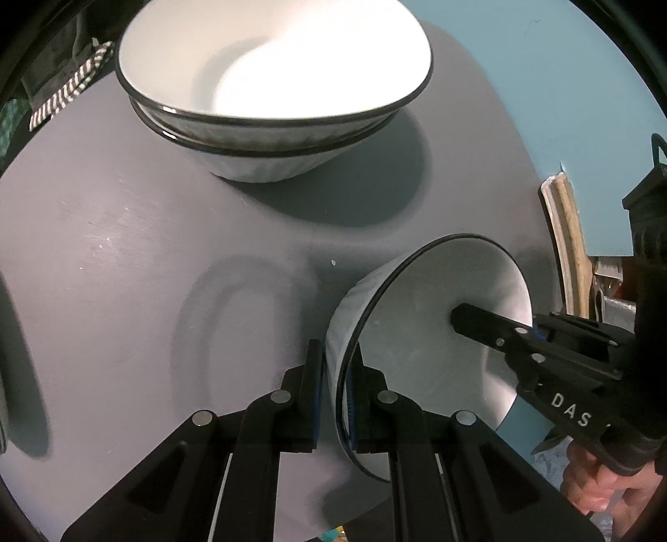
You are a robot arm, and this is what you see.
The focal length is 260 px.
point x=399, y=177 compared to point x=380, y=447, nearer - Point x=380, y=447
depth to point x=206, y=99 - 97 mm
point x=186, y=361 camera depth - 108 mm
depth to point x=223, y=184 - 113 mm
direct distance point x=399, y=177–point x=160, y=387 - 181 mm
